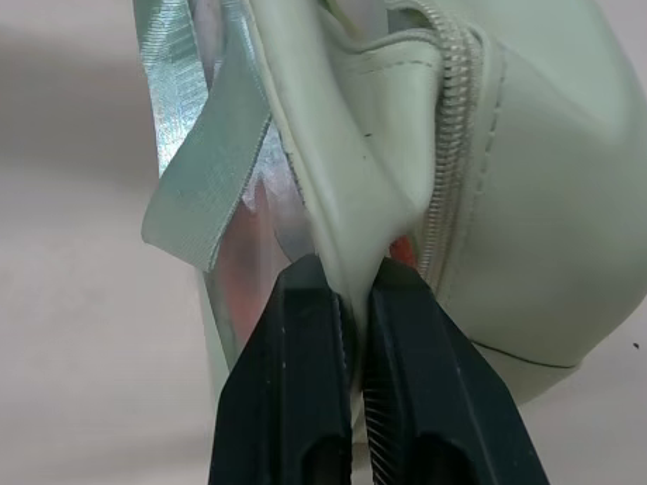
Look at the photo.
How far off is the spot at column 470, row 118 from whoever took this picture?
Roughly 0.089 metres.
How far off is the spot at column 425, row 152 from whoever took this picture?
Roughly 0.087 metres.
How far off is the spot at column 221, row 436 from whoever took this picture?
Roughly 0.063 metres.
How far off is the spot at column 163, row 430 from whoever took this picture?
Roughly 0.192 metres.
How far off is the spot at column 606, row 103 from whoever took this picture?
Roughly 0.103 metres.
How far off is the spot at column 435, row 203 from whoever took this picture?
Roughly 0.096 metres.
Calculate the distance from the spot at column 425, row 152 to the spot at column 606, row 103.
About 0.041 metres.
